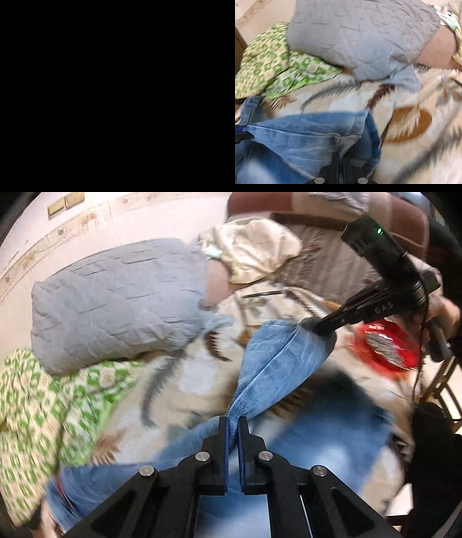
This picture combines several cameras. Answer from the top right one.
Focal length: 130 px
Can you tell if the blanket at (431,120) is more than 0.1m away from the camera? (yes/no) Yes
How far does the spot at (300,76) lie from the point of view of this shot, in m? 0.501m
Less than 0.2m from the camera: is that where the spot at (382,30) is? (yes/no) No
